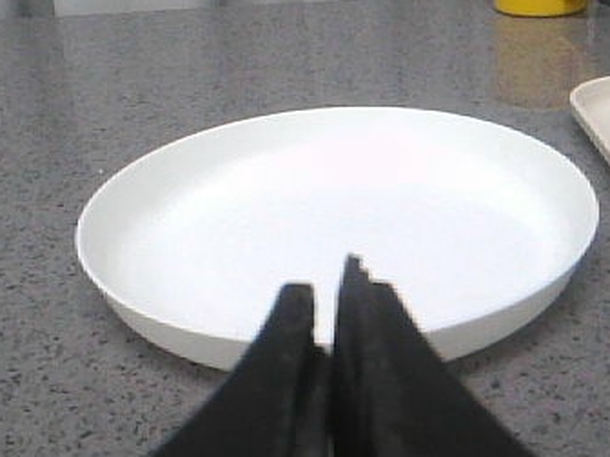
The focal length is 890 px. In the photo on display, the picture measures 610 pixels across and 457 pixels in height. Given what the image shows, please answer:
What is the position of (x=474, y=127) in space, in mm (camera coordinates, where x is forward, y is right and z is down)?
(382, 74, -44)

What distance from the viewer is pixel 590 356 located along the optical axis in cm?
26.3

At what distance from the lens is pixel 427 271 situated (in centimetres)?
31.3

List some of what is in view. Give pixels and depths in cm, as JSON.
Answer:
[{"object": "round white plate", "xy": [340, 223], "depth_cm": 35.1}]

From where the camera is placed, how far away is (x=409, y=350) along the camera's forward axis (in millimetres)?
98

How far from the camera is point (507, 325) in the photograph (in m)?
0.27

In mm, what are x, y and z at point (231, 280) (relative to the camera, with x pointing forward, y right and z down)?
(318, -26, 18)

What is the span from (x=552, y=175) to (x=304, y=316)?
252 mm

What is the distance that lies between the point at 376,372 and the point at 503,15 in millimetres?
567

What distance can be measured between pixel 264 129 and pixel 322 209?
6.1 cm

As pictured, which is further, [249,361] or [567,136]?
[567,136]

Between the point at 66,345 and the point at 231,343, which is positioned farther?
the point at 66,345

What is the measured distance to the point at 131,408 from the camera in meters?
0.26

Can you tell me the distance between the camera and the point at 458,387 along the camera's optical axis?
3.59 inches

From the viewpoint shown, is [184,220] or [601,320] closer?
[601,320]

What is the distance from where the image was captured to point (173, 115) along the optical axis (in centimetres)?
48.4

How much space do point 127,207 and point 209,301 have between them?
68 mm

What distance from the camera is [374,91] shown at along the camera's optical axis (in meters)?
0.50
